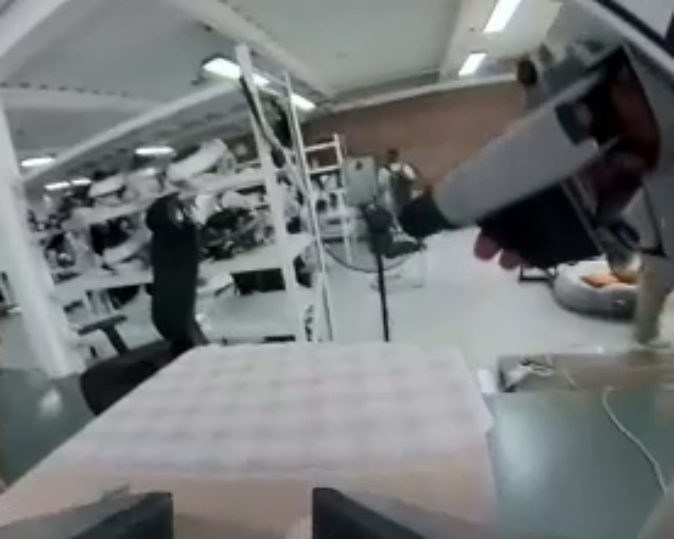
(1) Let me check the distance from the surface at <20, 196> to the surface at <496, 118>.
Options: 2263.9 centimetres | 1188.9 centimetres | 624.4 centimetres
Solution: 624.4 centimetres
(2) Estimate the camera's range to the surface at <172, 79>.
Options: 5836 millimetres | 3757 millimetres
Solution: 3757 millimetres
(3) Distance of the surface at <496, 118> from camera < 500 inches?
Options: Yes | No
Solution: Yes
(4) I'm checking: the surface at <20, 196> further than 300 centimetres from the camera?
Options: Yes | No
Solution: No
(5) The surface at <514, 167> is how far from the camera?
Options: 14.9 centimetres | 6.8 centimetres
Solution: 14.9 centimetres
